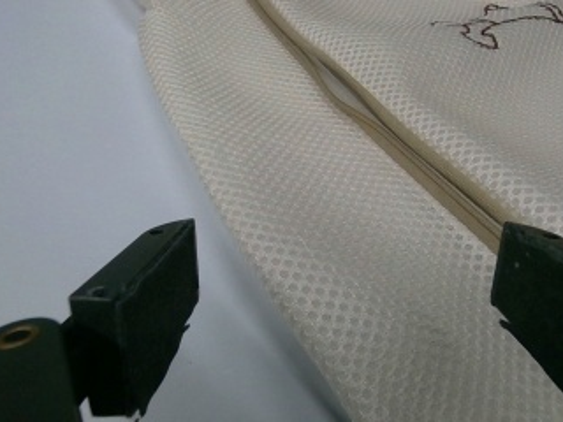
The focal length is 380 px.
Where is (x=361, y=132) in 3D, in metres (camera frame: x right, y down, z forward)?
(0.037, -0.036, 0.172)

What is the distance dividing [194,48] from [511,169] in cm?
16.5

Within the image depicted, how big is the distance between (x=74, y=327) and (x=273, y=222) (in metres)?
0.08

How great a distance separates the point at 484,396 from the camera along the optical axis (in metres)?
0.10

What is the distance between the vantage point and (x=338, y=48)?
0.19 m

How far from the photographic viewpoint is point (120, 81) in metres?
0.21

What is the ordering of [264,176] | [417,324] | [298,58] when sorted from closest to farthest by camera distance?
[417,324] < [264,176] < [298,58]

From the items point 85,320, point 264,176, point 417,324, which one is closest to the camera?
point 85,320

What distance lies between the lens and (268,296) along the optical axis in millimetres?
136

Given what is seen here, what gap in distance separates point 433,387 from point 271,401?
0.05 m

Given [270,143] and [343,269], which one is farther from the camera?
[270,143]

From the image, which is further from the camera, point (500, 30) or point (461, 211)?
point (500, 30)

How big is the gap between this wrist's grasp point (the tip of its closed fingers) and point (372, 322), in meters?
0.03

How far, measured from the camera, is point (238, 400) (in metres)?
0.12

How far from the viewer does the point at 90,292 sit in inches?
2.59

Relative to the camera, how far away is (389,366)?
0.363ft

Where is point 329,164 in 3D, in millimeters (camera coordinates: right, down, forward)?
(20, -19, 159)

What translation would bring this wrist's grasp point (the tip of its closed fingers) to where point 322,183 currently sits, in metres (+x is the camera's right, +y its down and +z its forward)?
(0.000, -0.017, 0.041)

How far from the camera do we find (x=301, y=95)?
0.19 m

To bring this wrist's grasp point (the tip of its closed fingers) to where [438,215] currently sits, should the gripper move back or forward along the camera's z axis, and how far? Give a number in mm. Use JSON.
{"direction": "forward", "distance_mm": 31}

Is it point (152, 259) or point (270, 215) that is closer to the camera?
point (152, 259)

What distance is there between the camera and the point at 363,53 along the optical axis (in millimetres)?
185

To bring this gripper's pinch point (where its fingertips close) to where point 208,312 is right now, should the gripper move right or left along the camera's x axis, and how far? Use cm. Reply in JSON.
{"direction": "left", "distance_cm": 4.1}

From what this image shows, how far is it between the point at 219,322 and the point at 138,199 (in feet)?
0.21

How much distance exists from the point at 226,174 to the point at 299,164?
0.100ft

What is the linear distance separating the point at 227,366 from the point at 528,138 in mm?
160

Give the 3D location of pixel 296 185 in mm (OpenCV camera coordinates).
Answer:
(6, -10, 151)
